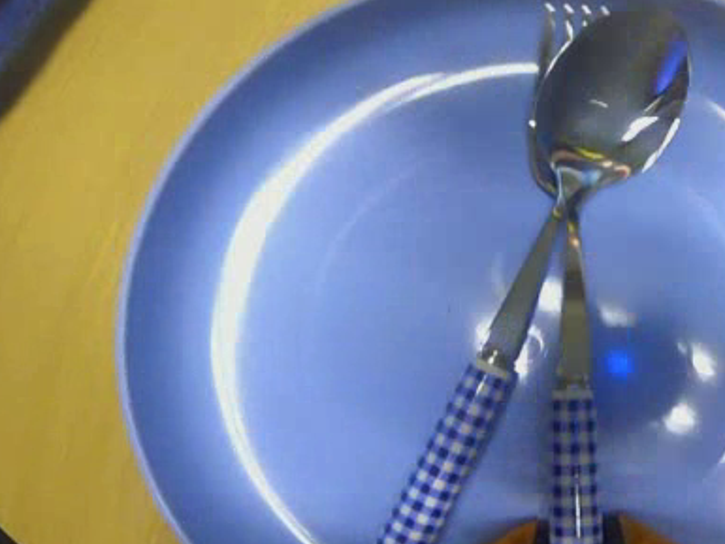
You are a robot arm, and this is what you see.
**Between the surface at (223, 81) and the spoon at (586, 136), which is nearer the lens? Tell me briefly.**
I'd say the spoon at (586, 136).

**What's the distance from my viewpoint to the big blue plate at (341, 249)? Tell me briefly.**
Its depth is about 0.164 metres.

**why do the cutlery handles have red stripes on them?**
they don't, the handles have a blue and white checkered pattern.

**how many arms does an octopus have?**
eight arms

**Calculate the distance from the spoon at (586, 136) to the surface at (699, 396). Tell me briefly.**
Straight line: 0.080 metres.

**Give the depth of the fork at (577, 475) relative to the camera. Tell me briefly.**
It's about 0.127 metres away.

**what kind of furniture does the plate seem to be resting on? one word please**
table

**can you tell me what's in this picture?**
a spoon and a fork with checkered handles are lying crossed on a shiny blue plate, which sits on a yellowish surface.

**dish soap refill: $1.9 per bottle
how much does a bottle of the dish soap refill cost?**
it costs $1.9 per bottle.

